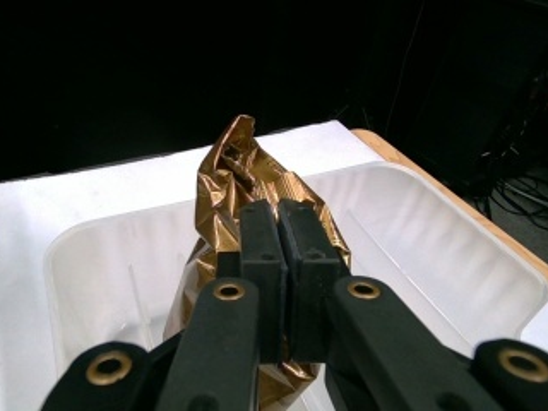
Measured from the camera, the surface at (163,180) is 36.8 centimetres away.
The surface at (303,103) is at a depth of 146.1 centimetres.
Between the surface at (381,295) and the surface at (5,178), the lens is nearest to the surface at (381,295).
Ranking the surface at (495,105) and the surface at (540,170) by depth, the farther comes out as the surface at (540,170).
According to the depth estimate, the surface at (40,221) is 30.2 centimetres from the camera.
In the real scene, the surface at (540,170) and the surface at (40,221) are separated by 210.2 centimetres, point to point.
